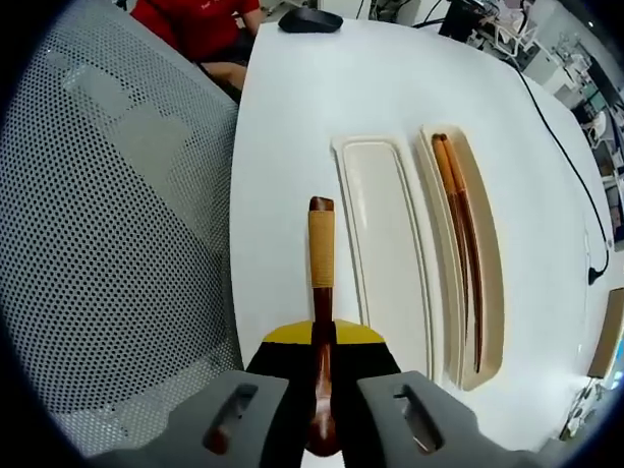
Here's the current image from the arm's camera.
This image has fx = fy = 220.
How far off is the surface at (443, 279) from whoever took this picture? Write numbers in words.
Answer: one hundred forty-nine millimetres
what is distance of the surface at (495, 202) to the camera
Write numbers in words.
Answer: one hundred sixty-one millimetres
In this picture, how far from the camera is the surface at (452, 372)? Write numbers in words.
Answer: one hundred twenty-seven millimetres
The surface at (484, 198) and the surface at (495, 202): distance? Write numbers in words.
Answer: forty-six millimetres
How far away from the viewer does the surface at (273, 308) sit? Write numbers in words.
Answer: one hundred fifty millimetres
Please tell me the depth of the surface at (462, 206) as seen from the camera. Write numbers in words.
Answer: one hundred fifty-three millimetres
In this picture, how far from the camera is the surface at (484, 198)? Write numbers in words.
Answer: one hundred forty millimetres
